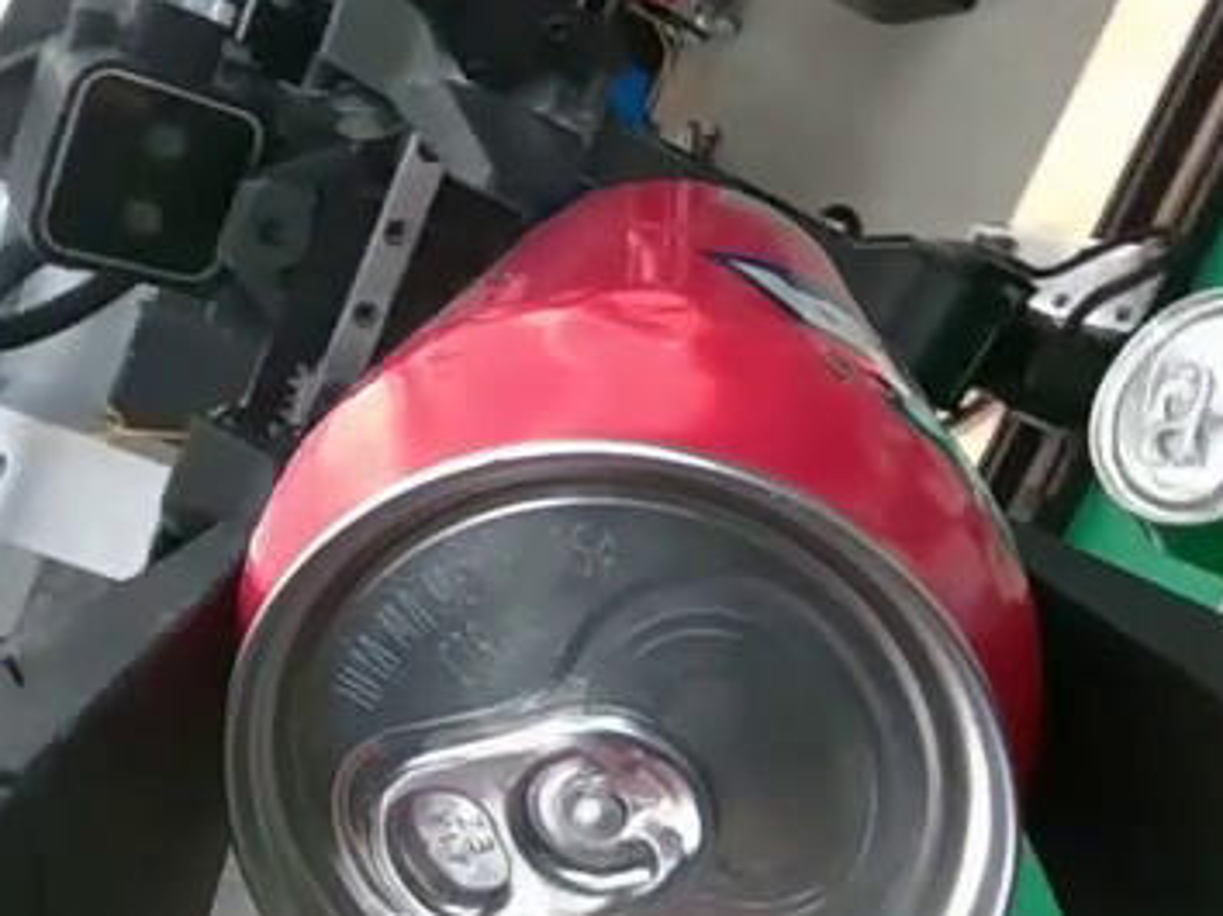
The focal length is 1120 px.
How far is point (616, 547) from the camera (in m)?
0.078
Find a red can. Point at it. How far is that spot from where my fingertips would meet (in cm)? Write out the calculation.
Where the fingertips would meet: at (606, 565), depth ≈ 10.9 cm
Red can: at (637, 731), depth ≈ 8.0 cm
Forward = object depth - fingertip depth = 8.0 - 10.9 = -2.9 cm
Right of the fingertips ≈ -0.1 cm
Down from the fingertips ≈ 0.7 cm
Distance = √(forward² + right² + down²) = √((-2.9)² + (-0.1)² + 0.7²) = 3.0 cm
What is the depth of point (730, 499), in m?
0.076
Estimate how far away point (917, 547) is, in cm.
7.8
